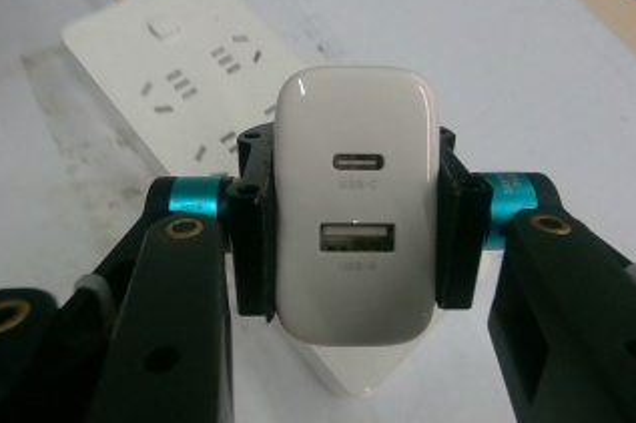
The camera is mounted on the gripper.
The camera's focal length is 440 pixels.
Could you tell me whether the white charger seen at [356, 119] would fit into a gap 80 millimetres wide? yes
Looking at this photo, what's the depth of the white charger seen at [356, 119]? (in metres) 0.095 metres
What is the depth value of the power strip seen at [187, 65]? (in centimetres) 21.0 centimetres
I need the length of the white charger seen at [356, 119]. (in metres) 0.062 metres
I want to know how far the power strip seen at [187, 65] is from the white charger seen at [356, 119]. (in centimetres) 14.0 centimetres
